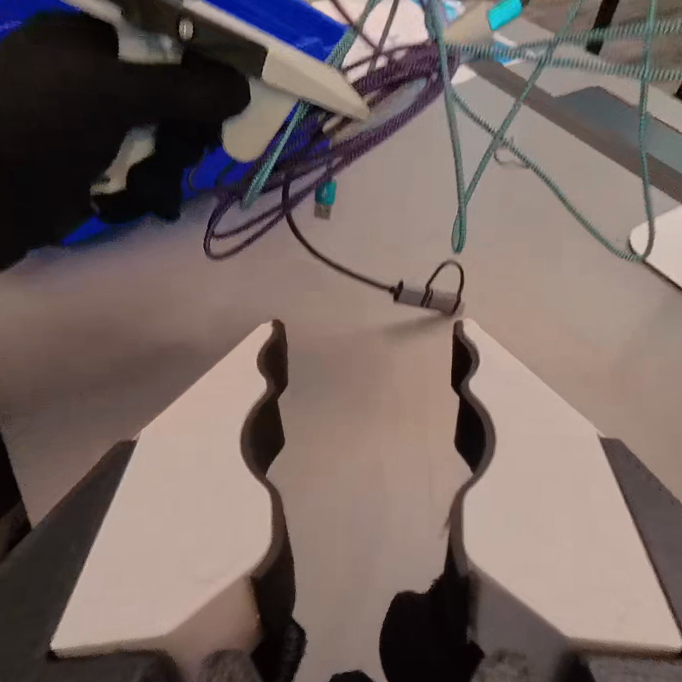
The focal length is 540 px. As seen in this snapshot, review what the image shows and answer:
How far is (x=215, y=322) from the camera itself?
38.0 centimetres

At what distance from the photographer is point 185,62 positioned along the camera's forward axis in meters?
0.27

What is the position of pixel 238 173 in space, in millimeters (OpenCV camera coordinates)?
(-81, -135, 456)

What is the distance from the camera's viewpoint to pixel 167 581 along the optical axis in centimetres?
6.8

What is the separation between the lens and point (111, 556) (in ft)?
0.23

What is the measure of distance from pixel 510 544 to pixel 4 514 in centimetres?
38.1

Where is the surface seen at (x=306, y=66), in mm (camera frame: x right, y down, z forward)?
(-15, -135, 278)

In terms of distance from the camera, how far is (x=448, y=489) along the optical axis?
0.30 metres

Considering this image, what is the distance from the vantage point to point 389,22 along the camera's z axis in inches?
26.52

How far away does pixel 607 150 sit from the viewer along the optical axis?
21.91 inches

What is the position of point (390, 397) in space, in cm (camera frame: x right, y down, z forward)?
(3.4, 3.8, 34.3)

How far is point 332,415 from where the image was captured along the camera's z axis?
33.1cm

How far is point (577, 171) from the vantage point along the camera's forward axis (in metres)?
0.53
